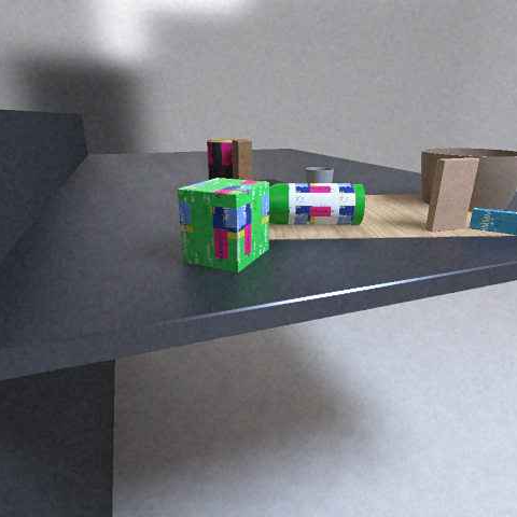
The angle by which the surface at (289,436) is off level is 0°.
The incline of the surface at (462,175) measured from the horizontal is 90°.
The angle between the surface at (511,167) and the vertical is 7°.
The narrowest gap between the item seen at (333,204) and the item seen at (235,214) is 81 mm.
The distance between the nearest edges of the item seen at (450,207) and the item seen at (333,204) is 99 mm.
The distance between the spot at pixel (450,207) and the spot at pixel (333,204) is 179 mm.
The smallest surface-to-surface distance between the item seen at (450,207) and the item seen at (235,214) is 265 mm.
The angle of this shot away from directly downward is 69°.
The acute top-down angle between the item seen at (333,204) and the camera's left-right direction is 1°.
